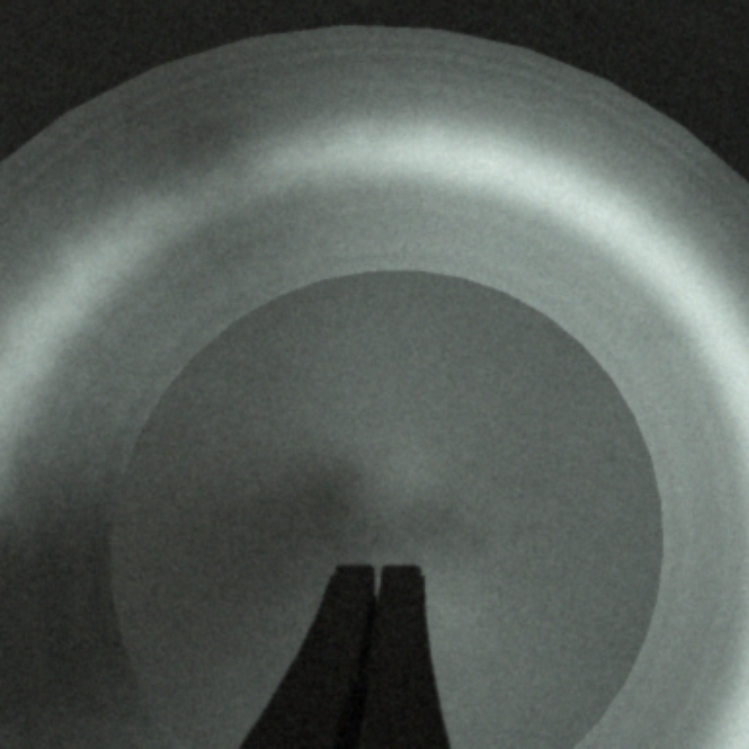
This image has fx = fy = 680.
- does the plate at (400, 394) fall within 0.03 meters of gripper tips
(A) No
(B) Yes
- A
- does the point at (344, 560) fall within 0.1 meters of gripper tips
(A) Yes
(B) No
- A
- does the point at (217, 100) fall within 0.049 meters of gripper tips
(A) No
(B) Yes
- A
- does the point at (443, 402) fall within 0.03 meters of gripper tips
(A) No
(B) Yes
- A
